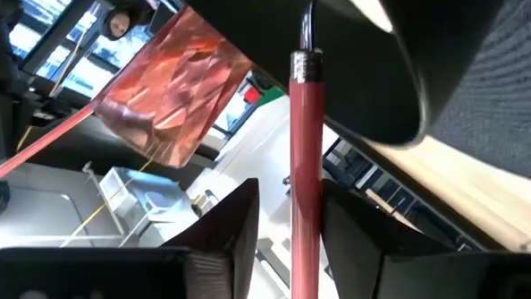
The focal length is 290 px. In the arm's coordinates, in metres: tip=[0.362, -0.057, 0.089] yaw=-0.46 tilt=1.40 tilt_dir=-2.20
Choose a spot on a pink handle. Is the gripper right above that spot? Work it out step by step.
Pink handle: at (304, 164)
Spot straight below the gripper: (475, 4)
Gap right in the image ≈ -0.006 m
Gap up in the image ≈ 0.013 m (measured in the arm's xy plane; from this camera angle, the point appears below the landing spot)
Image right, in the arm's axes = (cos(yaw), sin(yaw)) = (cos(-0.46), sin(-0.46)) = (0.896, -0.444)
Image up, in the arm's axes = (-sin(yaw), cos(yaw)) = (0.444, 0.896)
Move = gap right · image right + gap up · image up = -0.006 · (0.896, -0.444) + 0.013 · (0.444, 0.896) = (0.000, 0.014) m
New position = tip + move = (0.362, -0.057) + (0.000, 0.014) = (0.362, -0.043) m
Distance to move = √(0.000² + 0.014²) = 0.014 m
Lined up (within 0.02 m)? 0.014 < 0.02, so yes
